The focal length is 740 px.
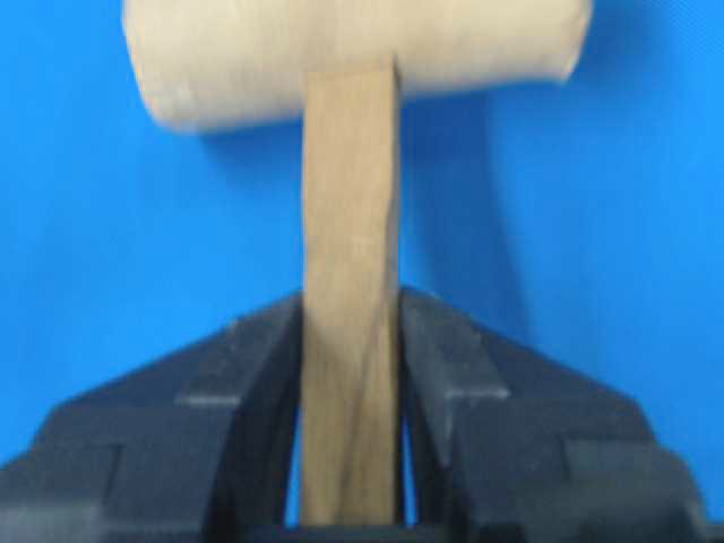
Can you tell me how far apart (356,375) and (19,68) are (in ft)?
0.62

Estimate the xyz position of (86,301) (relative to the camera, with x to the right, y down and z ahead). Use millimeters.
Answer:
(-82, 6, 222)

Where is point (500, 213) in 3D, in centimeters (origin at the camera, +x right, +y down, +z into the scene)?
(3.9, -1.9, 19.8)

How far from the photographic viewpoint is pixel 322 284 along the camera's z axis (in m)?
0.14

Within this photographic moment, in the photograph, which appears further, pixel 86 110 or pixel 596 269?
pixel 86 110

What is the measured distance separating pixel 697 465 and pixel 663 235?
0.06 meters

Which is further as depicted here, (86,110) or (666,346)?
(86,110)

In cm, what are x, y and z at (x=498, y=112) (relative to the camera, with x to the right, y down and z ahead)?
(3.9, -4.7, 20.5)

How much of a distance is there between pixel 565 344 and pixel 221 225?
0.10 m

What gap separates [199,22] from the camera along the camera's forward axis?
147mm

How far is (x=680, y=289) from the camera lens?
7.18 inches

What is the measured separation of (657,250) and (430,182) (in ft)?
0.20

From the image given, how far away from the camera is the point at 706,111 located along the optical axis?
0.616 feet

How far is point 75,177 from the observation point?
236 millimetres

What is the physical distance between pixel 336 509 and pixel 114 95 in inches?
6.55

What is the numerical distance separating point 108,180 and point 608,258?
15.2 cm

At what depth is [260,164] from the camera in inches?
8.46

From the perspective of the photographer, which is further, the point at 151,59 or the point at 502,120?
the point at 502,120

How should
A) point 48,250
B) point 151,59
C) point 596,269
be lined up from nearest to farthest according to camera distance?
point 151,59 < point 596,269 < point 48,250

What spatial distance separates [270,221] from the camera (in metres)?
0.21

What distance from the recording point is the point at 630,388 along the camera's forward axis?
18.0cm

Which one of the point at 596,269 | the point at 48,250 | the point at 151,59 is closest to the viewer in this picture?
the point at 151,59

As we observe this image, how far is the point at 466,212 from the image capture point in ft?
0.66
